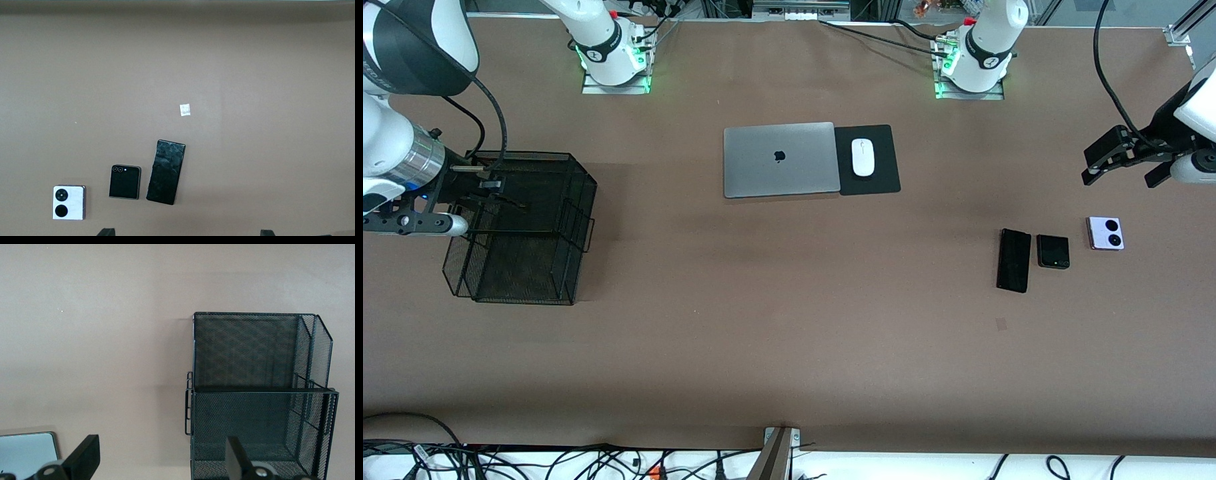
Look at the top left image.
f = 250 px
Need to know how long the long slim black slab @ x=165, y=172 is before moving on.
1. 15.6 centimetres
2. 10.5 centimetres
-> 1
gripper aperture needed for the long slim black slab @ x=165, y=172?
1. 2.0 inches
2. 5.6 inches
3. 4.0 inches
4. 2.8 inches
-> 4
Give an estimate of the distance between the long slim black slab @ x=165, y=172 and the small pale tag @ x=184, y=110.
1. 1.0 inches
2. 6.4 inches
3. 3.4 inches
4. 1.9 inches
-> 2
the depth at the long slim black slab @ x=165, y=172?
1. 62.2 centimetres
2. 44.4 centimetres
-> 1
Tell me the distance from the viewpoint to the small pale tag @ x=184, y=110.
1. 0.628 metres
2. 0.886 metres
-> 1
